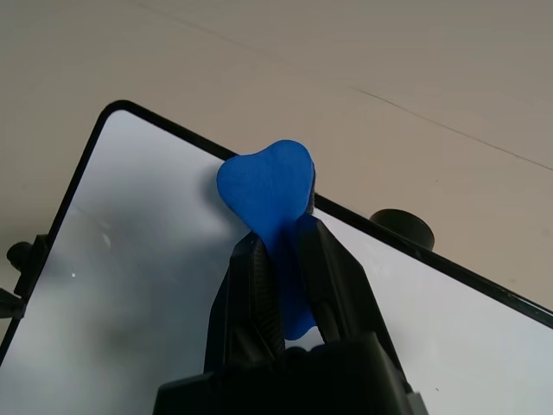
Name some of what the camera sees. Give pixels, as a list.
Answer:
- black knob (402, 229)

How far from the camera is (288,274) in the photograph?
4.84 inches

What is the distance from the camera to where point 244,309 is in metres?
0.088

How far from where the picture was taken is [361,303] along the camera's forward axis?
0.283 ft

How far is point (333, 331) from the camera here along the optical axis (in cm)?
7.8

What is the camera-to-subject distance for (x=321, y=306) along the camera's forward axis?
82mm

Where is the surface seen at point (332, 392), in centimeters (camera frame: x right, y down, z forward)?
(1.0, 3.0, 5.6)

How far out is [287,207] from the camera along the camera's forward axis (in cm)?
12.5

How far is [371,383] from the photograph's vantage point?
0.055 meters

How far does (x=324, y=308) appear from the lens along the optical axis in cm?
8.2
